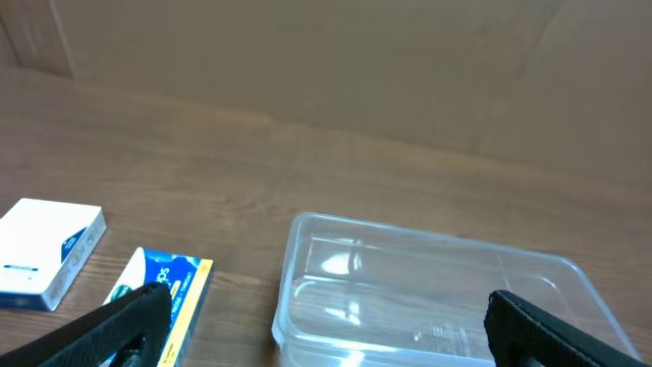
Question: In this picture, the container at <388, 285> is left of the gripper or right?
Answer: right

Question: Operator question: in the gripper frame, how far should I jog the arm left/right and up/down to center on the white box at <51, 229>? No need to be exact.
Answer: left: 279 mm, then down: 115 mm

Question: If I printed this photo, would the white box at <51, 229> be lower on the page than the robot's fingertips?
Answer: no

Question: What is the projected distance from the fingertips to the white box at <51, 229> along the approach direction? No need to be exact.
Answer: 206 mm

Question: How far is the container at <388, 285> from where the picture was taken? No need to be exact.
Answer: 411 mm

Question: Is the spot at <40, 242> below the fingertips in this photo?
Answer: no

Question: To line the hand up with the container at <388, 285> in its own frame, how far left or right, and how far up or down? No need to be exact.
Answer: right: 77 mm, then down: 222 mm

